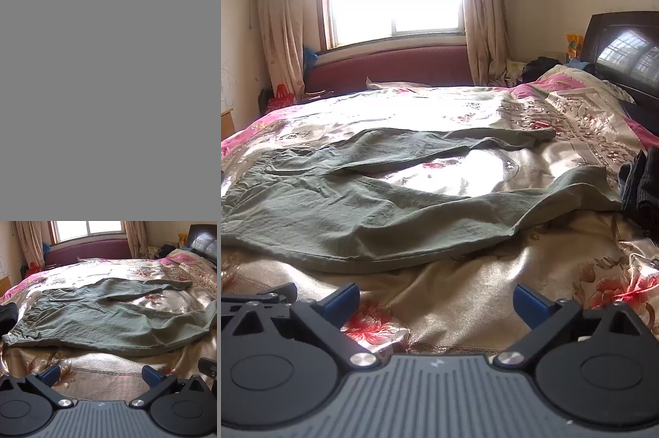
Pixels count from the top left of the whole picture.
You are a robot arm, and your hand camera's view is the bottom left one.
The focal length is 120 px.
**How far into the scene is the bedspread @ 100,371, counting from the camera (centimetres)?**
17.9 centimeters

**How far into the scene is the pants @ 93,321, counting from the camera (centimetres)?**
29.8 centimeters

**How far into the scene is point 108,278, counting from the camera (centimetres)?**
54.2 centimeters

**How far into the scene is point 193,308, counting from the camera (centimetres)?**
34.1 centimeters

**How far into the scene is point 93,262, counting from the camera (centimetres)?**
114.9 centimeters

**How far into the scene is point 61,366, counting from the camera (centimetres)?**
18.5 centimeters

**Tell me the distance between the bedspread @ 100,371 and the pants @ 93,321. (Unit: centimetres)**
14.7 centimeters

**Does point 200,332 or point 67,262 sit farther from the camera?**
point 67,262

